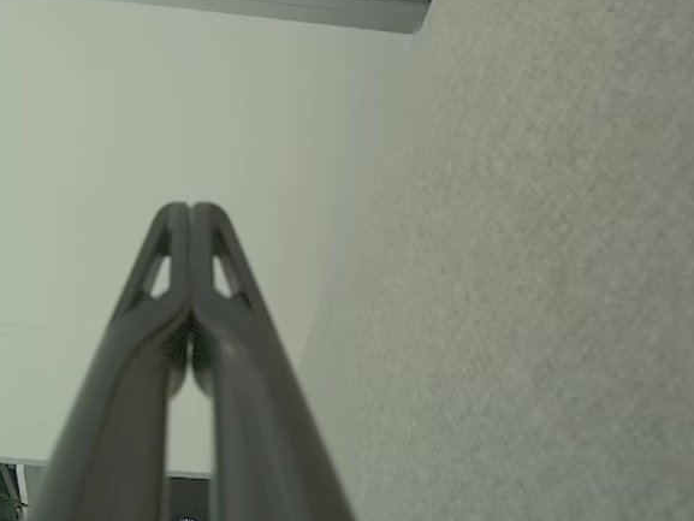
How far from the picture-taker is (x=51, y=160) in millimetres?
705

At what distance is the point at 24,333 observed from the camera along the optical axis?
90.3 cm

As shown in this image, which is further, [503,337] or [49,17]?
[49,17]

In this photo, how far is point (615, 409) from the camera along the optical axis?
20.4 cm

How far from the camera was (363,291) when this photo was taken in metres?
0.422

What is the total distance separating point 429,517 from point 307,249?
590 mm

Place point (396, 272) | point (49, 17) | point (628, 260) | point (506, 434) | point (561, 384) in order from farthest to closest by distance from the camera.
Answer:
point (49, 17) → point (396, 272) → point (506, 434) → point (561, 384) → point (628, 260)

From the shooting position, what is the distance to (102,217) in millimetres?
777

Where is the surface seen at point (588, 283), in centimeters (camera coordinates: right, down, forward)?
(7.5, 0.6, 21.6)

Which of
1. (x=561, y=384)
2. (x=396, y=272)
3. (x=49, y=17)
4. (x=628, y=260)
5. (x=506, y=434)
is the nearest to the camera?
(x=628, y=260)

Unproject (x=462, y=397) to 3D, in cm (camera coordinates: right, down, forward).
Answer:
(4.8, 5.9, 28.7)

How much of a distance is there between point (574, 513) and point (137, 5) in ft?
1.971

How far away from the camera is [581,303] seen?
218mm

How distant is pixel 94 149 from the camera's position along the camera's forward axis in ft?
2.320

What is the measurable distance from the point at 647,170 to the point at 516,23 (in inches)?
4.06

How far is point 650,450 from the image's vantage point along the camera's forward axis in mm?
191

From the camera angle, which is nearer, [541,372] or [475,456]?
[541,372]

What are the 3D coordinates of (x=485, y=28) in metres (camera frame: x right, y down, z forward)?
(0.064, -0.110, 0.290)

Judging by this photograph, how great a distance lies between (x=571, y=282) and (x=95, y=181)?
664 mm

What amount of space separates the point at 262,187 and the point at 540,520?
2.006ft

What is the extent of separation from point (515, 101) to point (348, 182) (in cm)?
55.0

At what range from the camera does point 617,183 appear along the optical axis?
0.672ft
